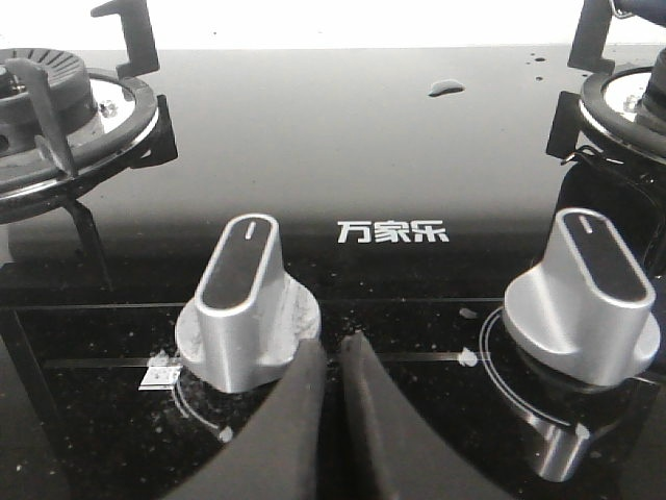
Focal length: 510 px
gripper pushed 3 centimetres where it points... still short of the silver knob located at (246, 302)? no
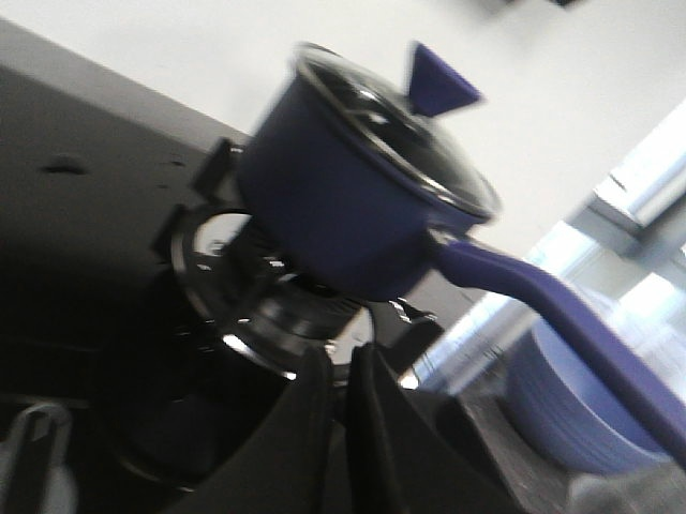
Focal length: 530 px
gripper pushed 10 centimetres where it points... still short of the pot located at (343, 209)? yes
